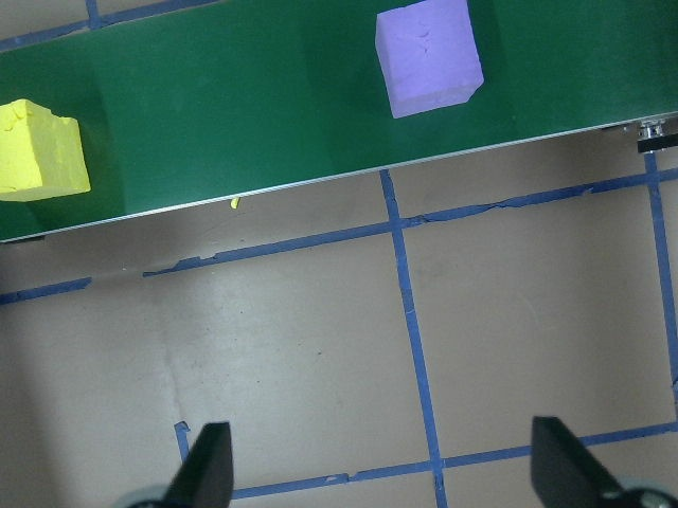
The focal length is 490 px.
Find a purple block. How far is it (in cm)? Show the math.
Pixel: (429, 58)
Endpoints: (381, 66), (475, 44)
Apparent size = √((475 - 381)² + (66 - 44)²) = 97 px
Real size ≈ 6.6 cm
Distance = focal length × real size / apparent size = 490 × 6.6 / 97 = 33.3 cm
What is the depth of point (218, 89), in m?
0.395
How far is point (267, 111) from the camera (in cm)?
39.4
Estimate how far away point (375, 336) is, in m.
0.481
